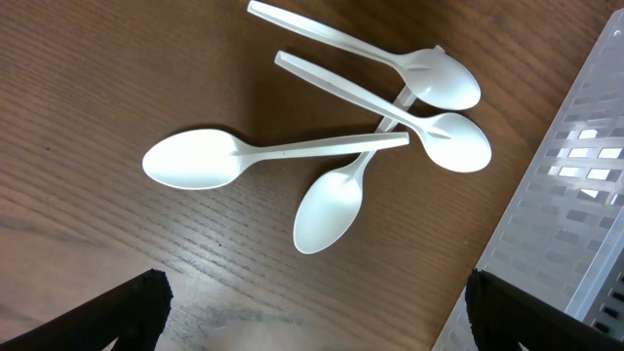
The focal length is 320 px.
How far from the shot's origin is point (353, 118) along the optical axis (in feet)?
0.710

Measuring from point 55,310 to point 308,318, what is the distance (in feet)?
0.554

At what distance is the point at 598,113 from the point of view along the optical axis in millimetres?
200

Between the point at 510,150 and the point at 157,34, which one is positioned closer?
the point at 157,34

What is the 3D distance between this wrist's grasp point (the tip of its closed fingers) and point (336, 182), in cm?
12.0

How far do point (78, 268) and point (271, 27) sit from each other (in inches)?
7.94

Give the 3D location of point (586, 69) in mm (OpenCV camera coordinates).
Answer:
(198, -78, 228)

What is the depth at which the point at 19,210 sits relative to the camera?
198 mm

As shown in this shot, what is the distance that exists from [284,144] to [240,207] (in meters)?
0.052

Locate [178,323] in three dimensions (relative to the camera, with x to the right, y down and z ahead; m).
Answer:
(-0.094, 0.102, 0.217)

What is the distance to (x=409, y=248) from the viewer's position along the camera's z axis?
9.12 inches

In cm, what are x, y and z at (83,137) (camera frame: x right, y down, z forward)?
(-14.5, -2.4, 19.7)

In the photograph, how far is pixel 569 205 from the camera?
7.32 inches

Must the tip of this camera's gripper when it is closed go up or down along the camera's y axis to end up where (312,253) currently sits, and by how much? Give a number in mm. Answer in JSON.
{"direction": "down", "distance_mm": 21}

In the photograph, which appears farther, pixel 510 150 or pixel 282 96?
pixel 510 150

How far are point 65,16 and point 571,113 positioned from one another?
0.337m

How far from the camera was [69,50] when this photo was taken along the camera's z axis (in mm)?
191

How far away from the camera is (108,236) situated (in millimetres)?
206

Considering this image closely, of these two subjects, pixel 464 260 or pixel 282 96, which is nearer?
pixel 282 96

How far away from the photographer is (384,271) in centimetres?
23.1

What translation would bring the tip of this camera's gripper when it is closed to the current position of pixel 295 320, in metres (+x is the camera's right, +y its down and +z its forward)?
(-0.012, 0.070, 0.132)

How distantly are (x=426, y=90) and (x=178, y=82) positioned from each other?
0.532 feet

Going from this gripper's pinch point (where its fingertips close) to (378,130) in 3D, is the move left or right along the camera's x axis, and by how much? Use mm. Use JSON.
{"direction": "right", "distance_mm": 45}

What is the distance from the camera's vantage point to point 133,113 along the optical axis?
0.199m

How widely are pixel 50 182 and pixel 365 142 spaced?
0.663 ft
